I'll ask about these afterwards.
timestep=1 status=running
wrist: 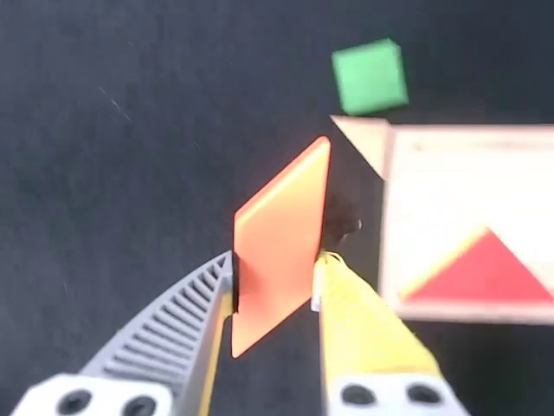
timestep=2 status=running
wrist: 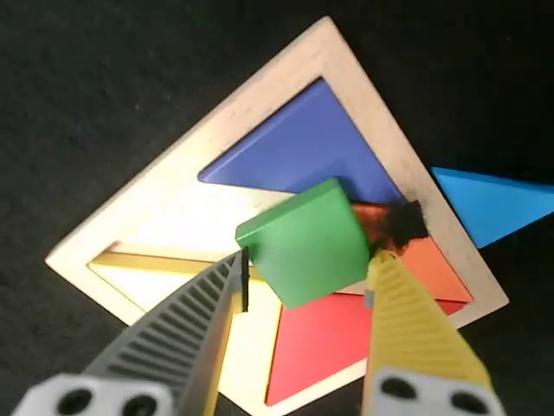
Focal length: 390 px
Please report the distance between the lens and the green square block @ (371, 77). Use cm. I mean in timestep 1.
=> Depth: 23.0 centimetres.
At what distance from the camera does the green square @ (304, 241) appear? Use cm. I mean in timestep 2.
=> Estimated at 11.9 centimetres.
